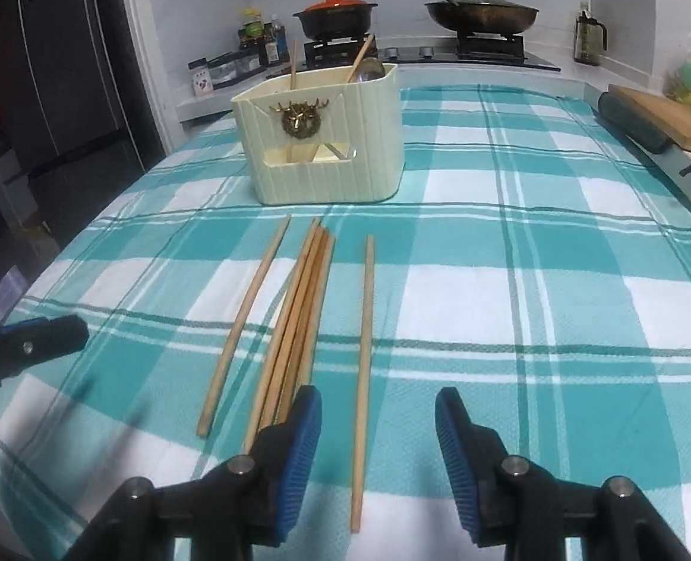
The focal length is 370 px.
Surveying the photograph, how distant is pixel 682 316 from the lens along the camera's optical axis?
0.186 meters

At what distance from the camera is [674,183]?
30.5 cm

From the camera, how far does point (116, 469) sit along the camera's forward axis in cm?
17.4

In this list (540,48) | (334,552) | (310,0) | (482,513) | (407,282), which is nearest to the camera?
(482,513)

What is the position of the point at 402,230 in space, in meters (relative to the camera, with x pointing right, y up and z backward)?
(0.050, 0.044, -0.316)

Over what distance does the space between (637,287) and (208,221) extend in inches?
16.73

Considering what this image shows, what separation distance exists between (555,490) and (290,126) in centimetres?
33.7

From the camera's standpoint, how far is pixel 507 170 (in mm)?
381

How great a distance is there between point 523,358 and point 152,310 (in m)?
0.293

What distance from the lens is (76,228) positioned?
1.224 meters

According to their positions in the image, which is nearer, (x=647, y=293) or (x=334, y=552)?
(x=334, y=552)

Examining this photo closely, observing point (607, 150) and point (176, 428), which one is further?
point (607, 150)

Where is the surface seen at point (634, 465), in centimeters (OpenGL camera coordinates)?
(14.9, -9.6, -12.7)

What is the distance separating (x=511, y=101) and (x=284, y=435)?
737mm

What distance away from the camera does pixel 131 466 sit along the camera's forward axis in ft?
0.577

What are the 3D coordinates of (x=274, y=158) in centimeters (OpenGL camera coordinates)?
(-7.3, 12.4, -35.2)

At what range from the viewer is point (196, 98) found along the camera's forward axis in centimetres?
86.9

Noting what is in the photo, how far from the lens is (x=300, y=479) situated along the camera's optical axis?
0.265 ft

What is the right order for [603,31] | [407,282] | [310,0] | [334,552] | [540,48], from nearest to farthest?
[334,552] → [407,282] → [603,31] → [540,48] → [310,0]

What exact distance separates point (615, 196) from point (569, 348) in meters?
0.244

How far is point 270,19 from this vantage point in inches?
44.33

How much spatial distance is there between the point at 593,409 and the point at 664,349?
0.270 ft

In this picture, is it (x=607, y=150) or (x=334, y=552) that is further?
(x=607, y=150)
